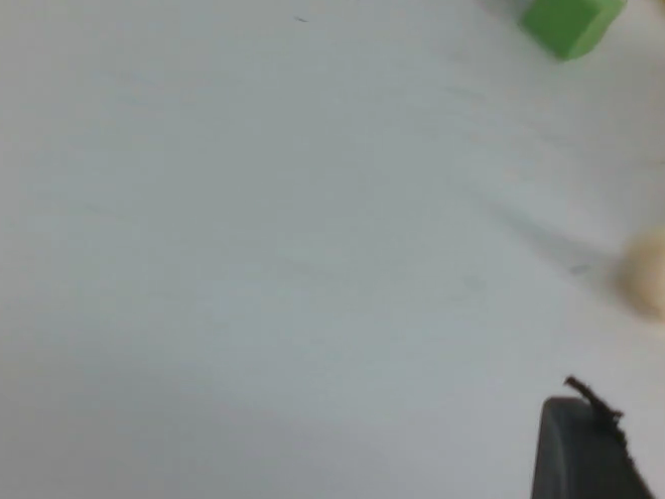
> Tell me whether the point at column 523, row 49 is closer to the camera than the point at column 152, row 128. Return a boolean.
false
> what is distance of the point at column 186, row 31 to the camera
I'd say 37 centimetres.
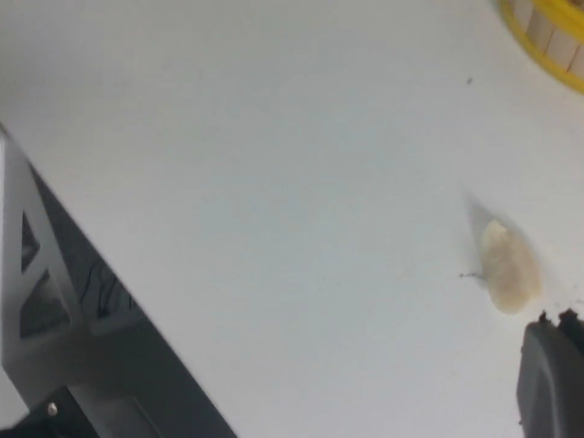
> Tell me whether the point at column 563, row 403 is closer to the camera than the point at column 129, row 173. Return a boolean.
true
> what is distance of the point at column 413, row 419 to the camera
I'd say 33 centimetres.
